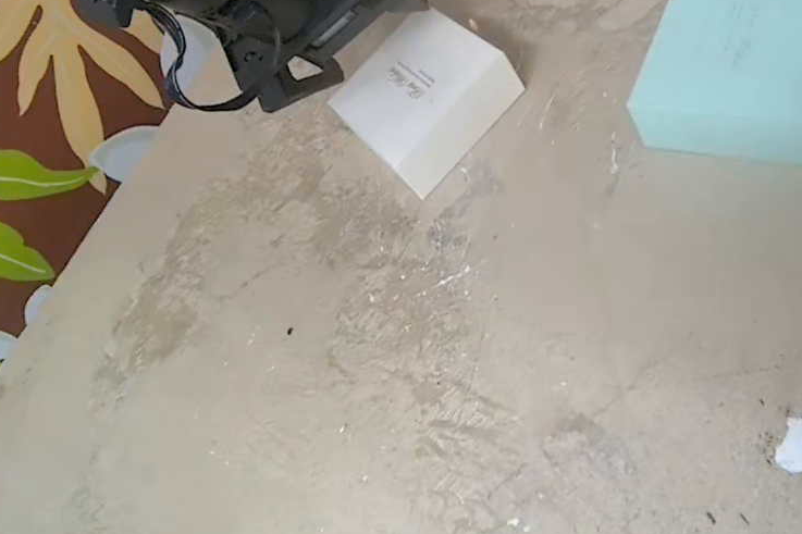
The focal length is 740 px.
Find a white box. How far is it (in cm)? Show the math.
Pixel: (430, 96)
Endpoints: (373, 151), (480, 37)
Size in the image = sqrt((480 - 373)^2 + (151 - 37)^2) = 156 px
True size: about 9.3 cm
Depth = focal length * true size / size in the image = 740 * 9.3 / 156 = 44.1 cm
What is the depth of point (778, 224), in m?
0.35
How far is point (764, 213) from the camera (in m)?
0.35
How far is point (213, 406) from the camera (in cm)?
45.5
